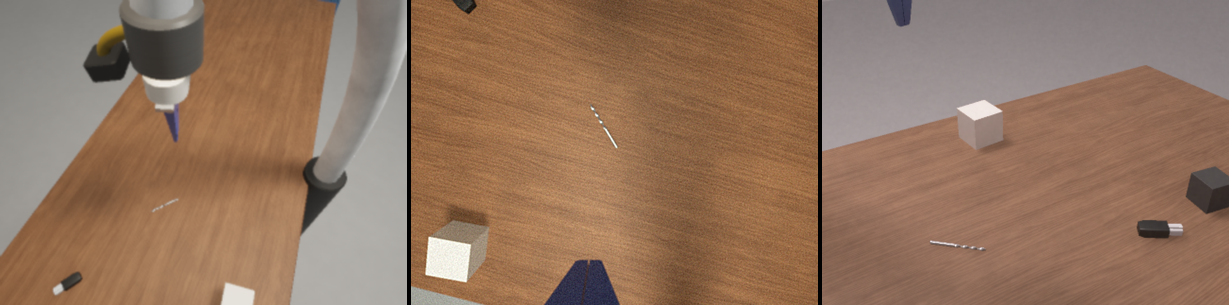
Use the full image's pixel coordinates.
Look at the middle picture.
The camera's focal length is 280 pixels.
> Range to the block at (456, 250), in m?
Approximately 0.31 metres.
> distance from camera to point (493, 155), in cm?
34 centimetres, roughly.
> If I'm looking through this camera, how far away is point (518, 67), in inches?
13 inches, roughly.
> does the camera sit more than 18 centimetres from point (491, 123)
yes
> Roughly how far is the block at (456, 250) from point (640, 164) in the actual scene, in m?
It comes to 0.23 metres.
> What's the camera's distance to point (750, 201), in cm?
The camera is 35 centimetres from point (750, 201).
